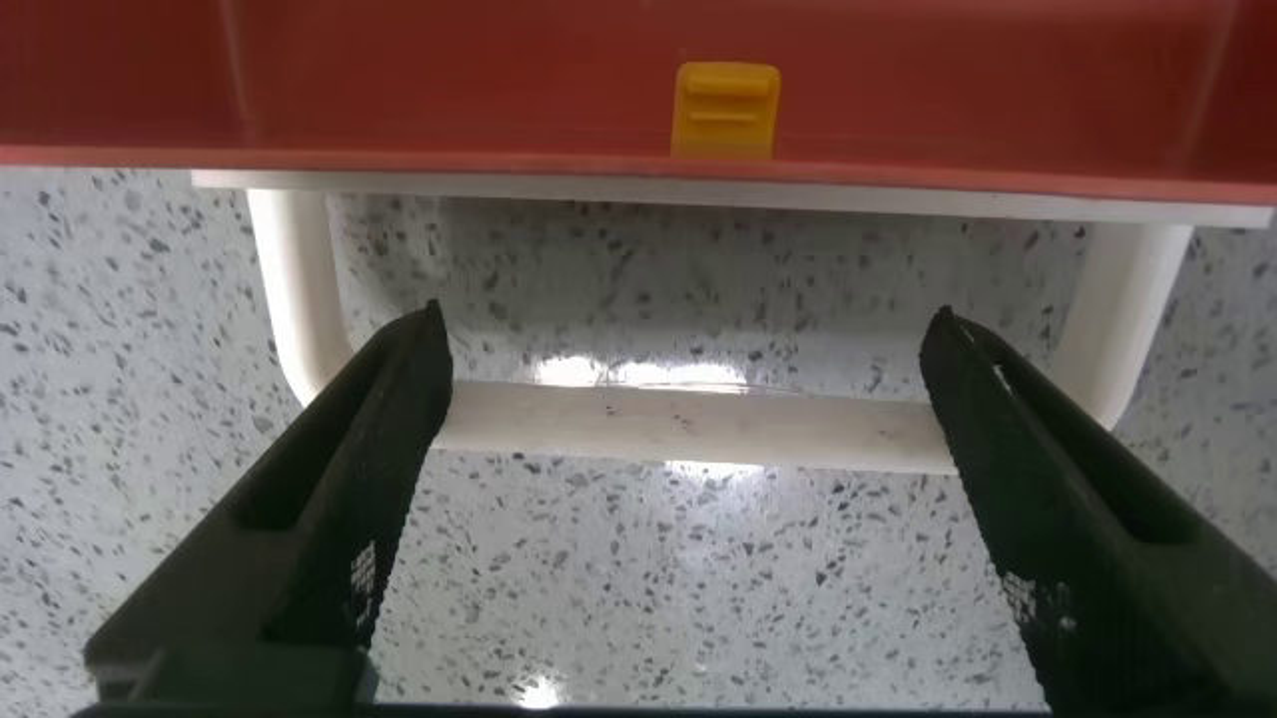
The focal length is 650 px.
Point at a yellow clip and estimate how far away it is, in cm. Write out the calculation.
Position in the image: (729, 106)
Endpoints: (673, 110), (777, 110)
Apparent span = 777 - 673 = 104 px
Actual span ≈ 1.6 cm
Distance = focal length × actual span / apparent span = 650 × 1.6 / 104 = 10.0 cm
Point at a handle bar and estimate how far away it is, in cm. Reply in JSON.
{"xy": [689, 423], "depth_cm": 12.6}
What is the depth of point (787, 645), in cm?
17.9
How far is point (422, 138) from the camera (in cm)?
12.9
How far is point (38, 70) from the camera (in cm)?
9.0
